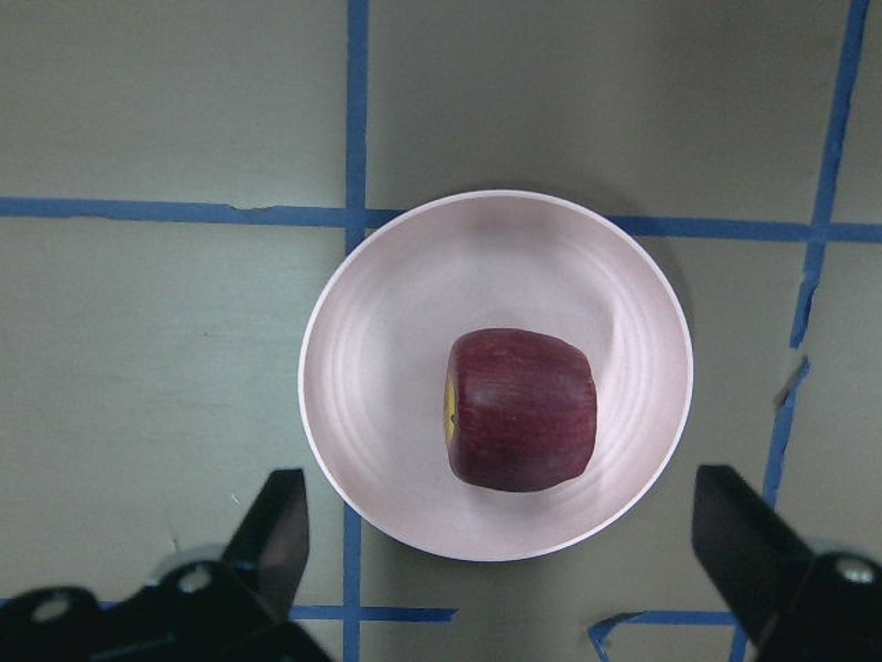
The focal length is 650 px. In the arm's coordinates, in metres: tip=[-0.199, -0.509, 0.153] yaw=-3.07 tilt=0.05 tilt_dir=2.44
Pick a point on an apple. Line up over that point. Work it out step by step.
Apple: at (518, 392)
Going straight down, the gripper lands at: (473, 342)
Offset right in the image ≈ 0.018 m
Offset up in the image ≈ -0.016 m
Image right, in the arm's axes = (cos(yaw), sin(yaw)) = (cos(-3.07), sin(-3.07)) = (-0.997, -0.072)
Image up, in the arm's axes = (-sin(yaw), cos(yaw)) = (0.072, -0.997)
Move = offset right · image right + offset up · image up = 0.018 · (-0.997, -0.072) + (-0.016) · (0.072, -0.997) = (-0.019, 0.015) m
Target = tip + move = (-0.199, -0.509) + (-0.019, 0.015) = (-0.218, -0.494) m
Distance to move = √((-0.019)² + 0.015²) = 0.024 m
Lined up to begin with (within 0.02 m)? 0.024 ≥ 0.02, so no
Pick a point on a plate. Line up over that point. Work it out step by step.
Plate: at (528, 261)
Going straight down, the gripper lands at: (473, 342)
Offset right in the image ≈ 0.031 m
Offset up in the image ≈ 0.029 m
Image right, in the arm's axes = (cos(yaw), sin(yaw)) = (cos(-3.07), sin(-3.07)) = (-0.997, -0.072)
Image up, in the arm's axes = (-sin(yaw), cos(yaw)) = (0.072, -0.997)
Move = offset right · image right + offset up · image up = 0.031 · (-0.997, -0.072) + 0.029 · (0.072, -0.997) = (-0.029, -0.031) m
Target = tip + move = (-0.199, -0.509) + (-0.029, -0.031) = (-0.228, -0.540) m
Distance to move = √((-0.029)² + (-0.031)²) = 0.042 m
Lined up to begin with (within 0.02 m)? 0.042 ≥ 0.02, so no
